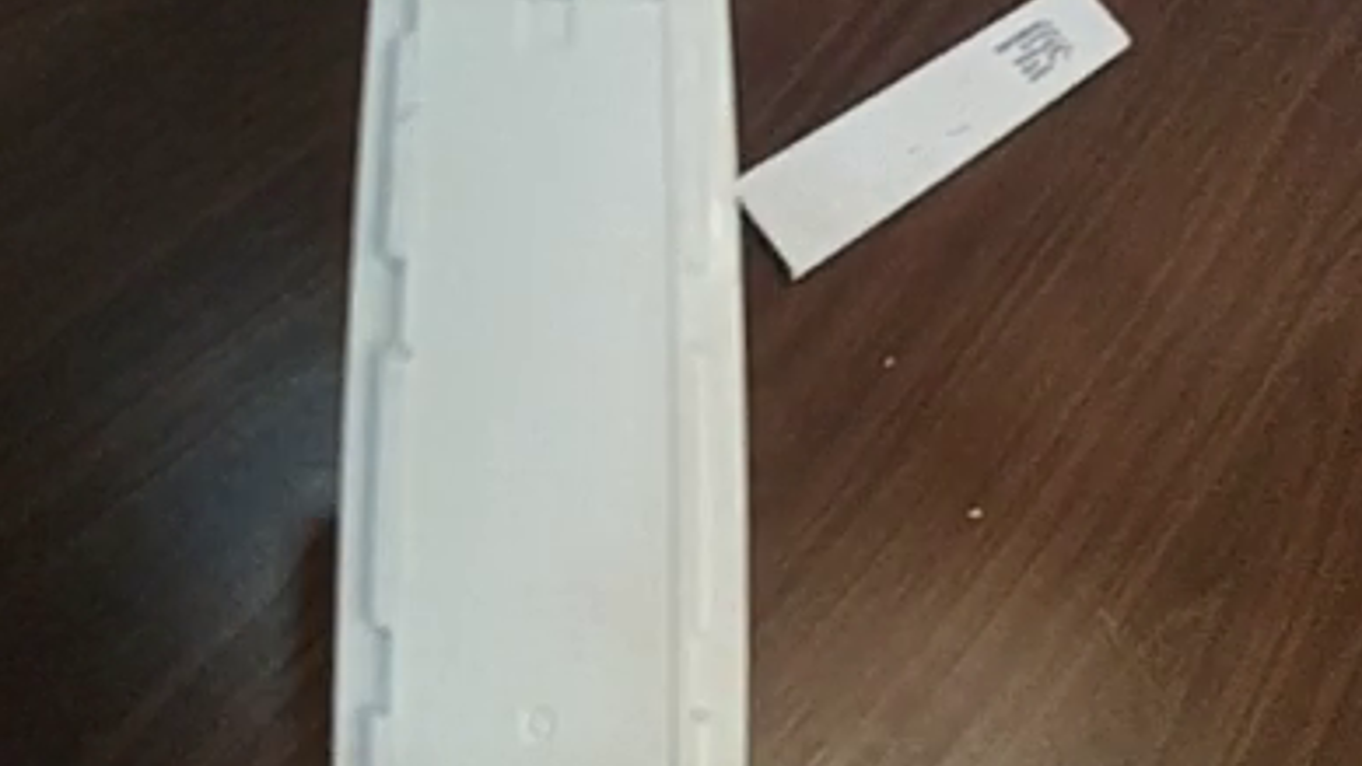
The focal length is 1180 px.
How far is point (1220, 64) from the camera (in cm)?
33.8
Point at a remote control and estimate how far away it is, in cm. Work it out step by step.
Position in the image: (544, 449)
Edges: (341, 466), (747, 466)
Size in the image = 747 - 341 = 406 px
True size ≈ 2.9 cm
Depth = focal length · true size / size in the image = 1180 · 2.9 / 406 = 8.4 cm
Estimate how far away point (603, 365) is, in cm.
8.3
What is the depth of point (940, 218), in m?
0.293
